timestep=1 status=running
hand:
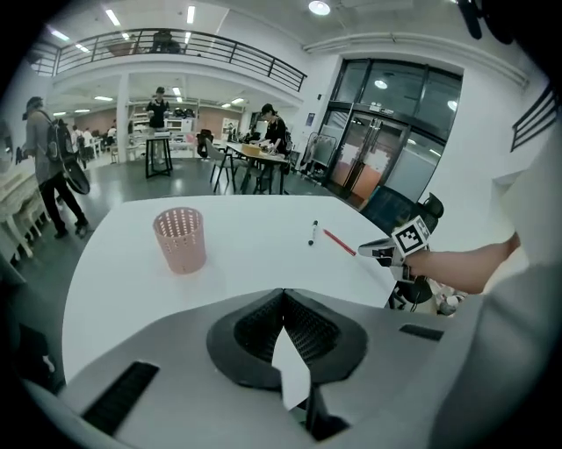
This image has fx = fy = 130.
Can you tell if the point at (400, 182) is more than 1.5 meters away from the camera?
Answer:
yes
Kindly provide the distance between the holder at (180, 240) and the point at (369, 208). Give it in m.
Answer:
Measured point to point, the holder at (180, 240) and the point at (369, 208) are 1.31 meters apart.
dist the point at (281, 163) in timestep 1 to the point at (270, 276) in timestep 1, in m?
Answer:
Taking depth into account, the point at (281, 163) in timestep 1 and the point at (270, 276) in timestep 1 are 1.78 meters apart.
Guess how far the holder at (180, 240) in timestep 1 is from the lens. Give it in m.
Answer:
The range from the camera to the holder at (180, 240) in timestep 1 is 0.17 meters.
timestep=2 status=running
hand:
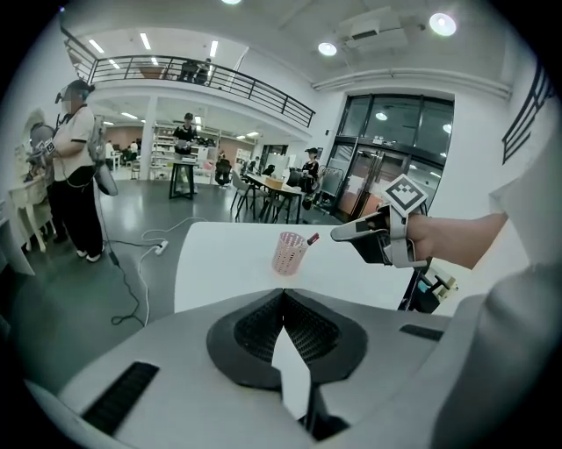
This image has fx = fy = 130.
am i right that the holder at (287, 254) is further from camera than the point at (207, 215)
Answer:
no
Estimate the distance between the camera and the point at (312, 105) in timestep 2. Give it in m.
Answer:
The camera's distance to the point at (312, 105) in timestep 2 comes out to 4.21 meters.
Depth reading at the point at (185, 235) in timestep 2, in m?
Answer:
From where the picture was taken, the point at (185, 235) in timestep 2 is about 1.45 meters away.
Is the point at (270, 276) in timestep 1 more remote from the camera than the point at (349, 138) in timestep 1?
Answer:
no
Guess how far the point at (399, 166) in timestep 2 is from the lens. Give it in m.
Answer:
Relative to the camera, the point at (399, 166) in timestep 2 sits at a depth of 2.69 meters.
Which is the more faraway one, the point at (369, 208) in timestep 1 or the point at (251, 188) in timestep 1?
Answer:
Ranking the point at (369, 208) in timestep 1 and the point at (251, 188) in timestep 1 by depth, the farther comes out as the point at (251, 188) in timestep 1.
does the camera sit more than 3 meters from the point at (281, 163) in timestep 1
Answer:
no
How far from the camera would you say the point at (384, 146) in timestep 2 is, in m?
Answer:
Relative to the camera, the point at (384, 146) in timestep 2 sits at a depth of 2.85 meters.
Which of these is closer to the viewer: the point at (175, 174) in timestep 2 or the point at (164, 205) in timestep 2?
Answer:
Between the point at (175, 174) in timestep 2 and the point at (164, 205) in timestep 2, the one that comes first in depth is the point at (164, 205) in timestep 2.
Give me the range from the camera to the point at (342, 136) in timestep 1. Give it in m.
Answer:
The distance from the camera to the point at (342, 136) in timestep 1 is 3.27 meters.
